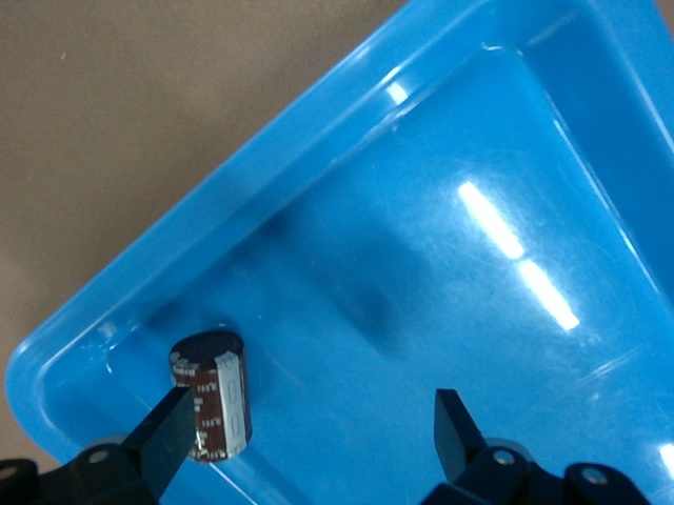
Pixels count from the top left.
Question: Is the separation between the spot at column 186, row 202 and the camera under 6 cm? (yes/no)
Answer: No.

Question: Is the separation between the dark brown capacitor at pixel column 212, row 395 and the camera under 11 cm? (yes/no)
Answer: No.

Question: Is the separation between the spot at column 203, row 226 and the camera under 7 cm? (yes/no)
Answer: No.

Question: Is the separation between the spot at column 152, row 213 and the camera under 9.3 cm? (yes/no)
Answer: No.

